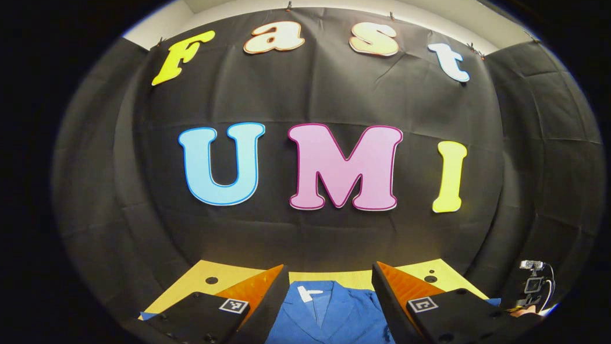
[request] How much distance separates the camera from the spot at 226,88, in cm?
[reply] Its depth is about 58.1 centimetres.
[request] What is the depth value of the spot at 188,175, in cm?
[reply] Somewhere near 61.6 centimetres.
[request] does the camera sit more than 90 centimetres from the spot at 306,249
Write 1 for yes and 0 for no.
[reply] 0
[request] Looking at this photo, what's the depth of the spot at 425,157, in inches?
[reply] 21.3 inches or so.
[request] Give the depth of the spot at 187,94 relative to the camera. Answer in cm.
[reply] Estimated at 58.6 centimetres.
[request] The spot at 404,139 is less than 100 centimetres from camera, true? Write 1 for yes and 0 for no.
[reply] 1
